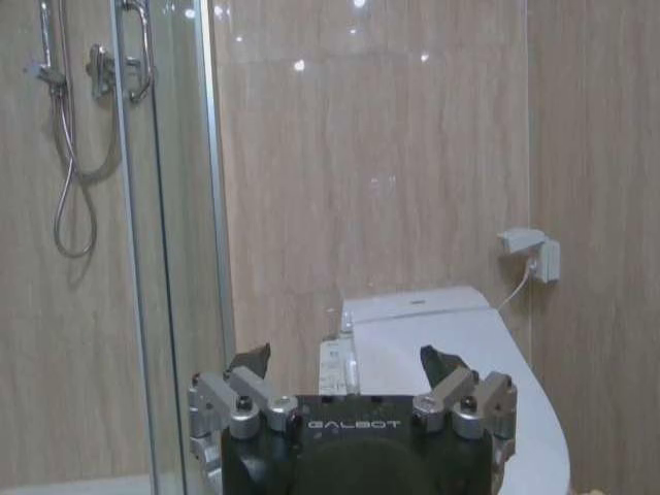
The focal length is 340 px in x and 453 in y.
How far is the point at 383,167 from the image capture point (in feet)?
3.546

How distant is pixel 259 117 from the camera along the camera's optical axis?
3.530ft

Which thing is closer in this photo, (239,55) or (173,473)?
(173,473)

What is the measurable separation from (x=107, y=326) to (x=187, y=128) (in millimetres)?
565

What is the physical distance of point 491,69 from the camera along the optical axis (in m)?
1.080

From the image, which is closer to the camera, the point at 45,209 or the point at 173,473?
the point at 173,473

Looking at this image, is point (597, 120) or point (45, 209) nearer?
point (597, 120)

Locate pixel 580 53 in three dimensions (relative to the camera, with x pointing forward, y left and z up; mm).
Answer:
(850, -646, 388)

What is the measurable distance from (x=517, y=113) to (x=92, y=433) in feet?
5.179

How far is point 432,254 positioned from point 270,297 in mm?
542

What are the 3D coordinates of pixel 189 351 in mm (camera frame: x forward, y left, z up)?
(839, 357, -185)

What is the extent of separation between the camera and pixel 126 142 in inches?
25.13

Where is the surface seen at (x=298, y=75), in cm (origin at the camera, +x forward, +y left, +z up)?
(107.3, 10.5, 42.9)

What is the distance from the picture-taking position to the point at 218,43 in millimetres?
1066

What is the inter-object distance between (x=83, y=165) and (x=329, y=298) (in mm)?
841

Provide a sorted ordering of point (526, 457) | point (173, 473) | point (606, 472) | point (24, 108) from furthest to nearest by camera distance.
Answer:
point (24, 108) > point (606, 472) > point (173, 473) > point (526, 457)

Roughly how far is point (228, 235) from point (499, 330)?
2.657 feet

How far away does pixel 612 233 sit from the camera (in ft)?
2.571

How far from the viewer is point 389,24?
1075mm

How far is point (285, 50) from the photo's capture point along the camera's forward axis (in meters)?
1.073

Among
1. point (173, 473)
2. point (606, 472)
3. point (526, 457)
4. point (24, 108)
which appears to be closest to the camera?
point (526, 457)

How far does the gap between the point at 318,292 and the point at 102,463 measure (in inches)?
31.55

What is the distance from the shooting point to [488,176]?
3.570ft
